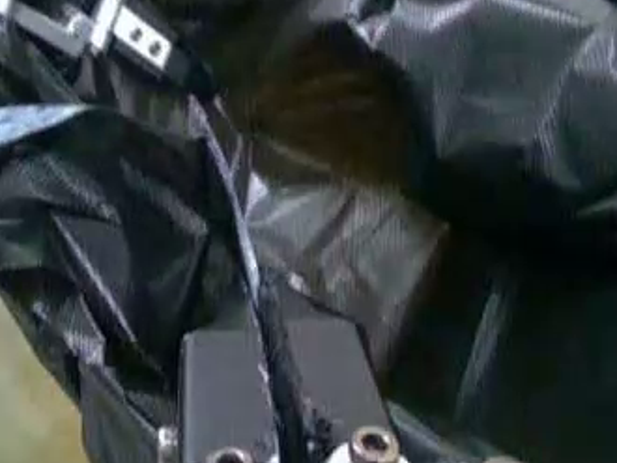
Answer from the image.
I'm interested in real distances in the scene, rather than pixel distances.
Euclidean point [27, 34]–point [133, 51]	1.7 inches
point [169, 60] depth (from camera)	9.9 inches
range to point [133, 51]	9.6 inches
